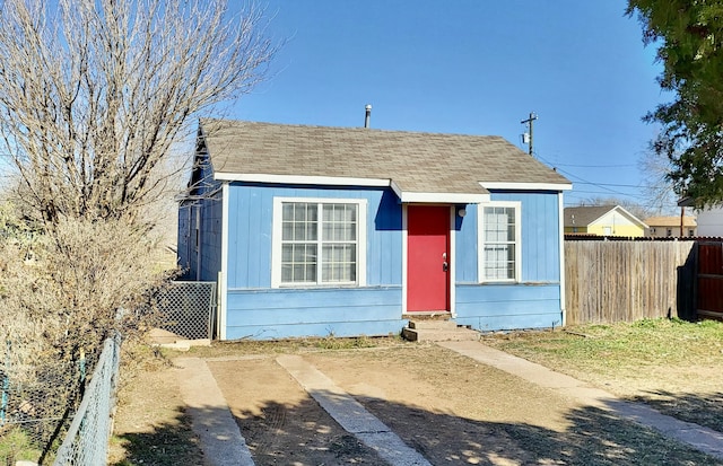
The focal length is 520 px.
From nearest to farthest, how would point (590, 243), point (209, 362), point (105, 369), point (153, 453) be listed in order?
point (105, 369)
point (153, 453)
point (209, 362)
point (590, 243)

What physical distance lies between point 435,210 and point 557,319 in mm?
3689

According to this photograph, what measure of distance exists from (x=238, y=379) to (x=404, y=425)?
2.75m

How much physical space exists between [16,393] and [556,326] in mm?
9746

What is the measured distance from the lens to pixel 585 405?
19.7ft

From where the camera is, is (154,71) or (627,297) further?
(627,297)

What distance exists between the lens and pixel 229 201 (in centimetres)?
926

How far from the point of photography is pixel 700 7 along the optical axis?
6.94 ft

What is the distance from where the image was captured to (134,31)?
805 cm

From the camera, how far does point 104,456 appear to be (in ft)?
12.5

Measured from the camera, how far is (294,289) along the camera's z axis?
9547mm

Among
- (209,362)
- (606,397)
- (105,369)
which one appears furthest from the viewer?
(209,362)

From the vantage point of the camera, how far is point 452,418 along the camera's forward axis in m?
5.56

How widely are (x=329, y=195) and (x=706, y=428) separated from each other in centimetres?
672

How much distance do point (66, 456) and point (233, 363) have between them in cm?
603

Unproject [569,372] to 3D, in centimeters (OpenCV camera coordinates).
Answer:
(306, 206, 757)

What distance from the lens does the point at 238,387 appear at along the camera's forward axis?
666 centimetres

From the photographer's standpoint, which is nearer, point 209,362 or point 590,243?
point 209,362

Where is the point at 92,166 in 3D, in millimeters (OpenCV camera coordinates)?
(-4071, -1007, 7789)

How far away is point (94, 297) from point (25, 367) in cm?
84

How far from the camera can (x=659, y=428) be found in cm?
522

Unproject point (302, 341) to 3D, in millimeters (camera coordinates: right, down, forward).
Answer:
(-1090, 1994, 9477)
